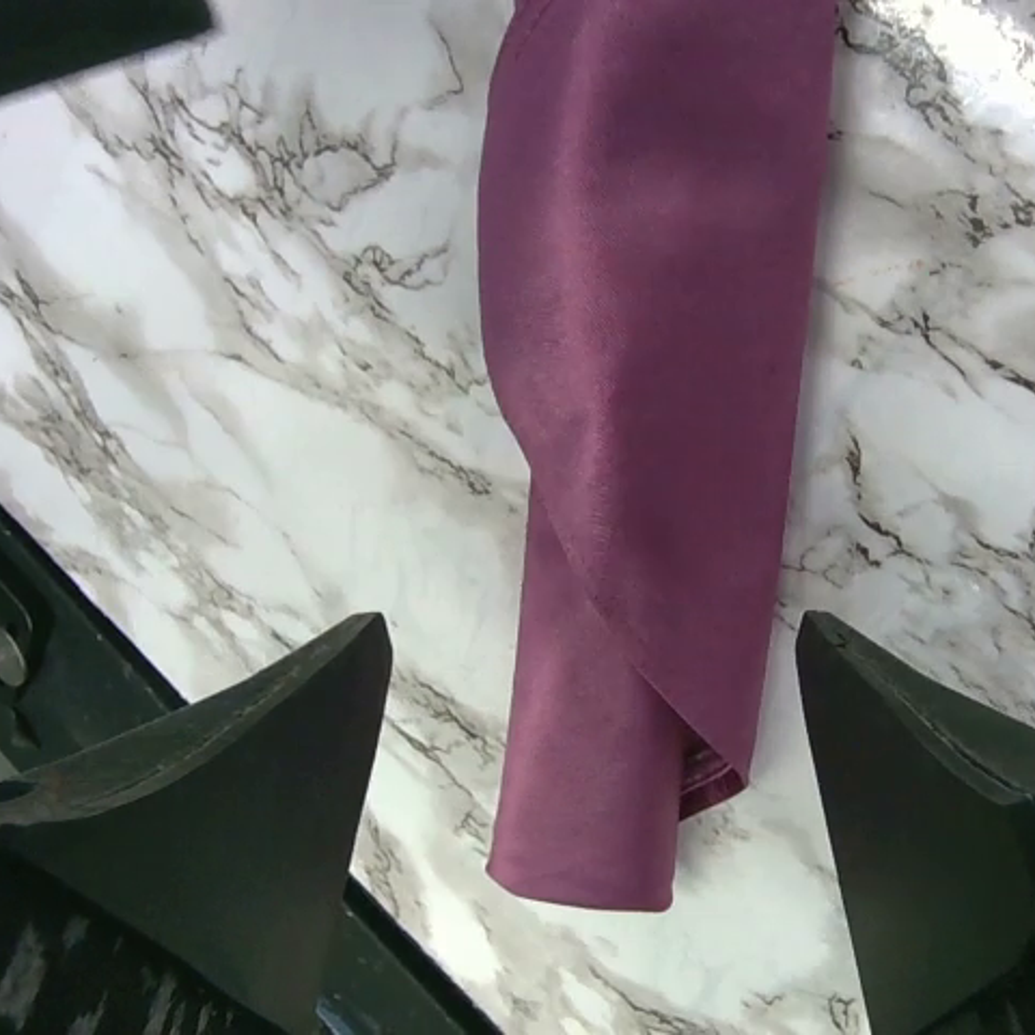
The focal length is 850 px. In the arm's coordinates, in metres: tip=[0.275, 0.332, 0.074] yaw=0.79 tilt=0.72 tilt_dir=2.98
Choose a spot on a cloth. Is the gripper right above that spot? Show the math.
Cloth: at (658, 128)
Spot straight below the gripper: (650, 586)
Error right in the picture ≈ 0.003 m
Error up in the picture ≈ 0.084 m
Picture right, in the arm's axes = (cos(yaw), sin(yaw)) = (cos(0.79), sin(0.79)) = (0.704, 0.710)
Picture up, in the arm's axes = (-sin(yaw), cos(yaw)) = (-0.710, 0.704)
Move = error right × picture right + error up × picture up = 0.003 × (0.704, 0.710) + 0.084 × (-0.710, 0.704) = (-0.058, 0.061) m
Target = tip + move = (0.275, 0.332) + (-0.058, 0.061) = (0.217, 0.393) m
Length of the move = √((-0.058)² + 0.061²) = 0.084 m
Lined up (within 0.02 m)? 0.084 ≥ 0.02, so no
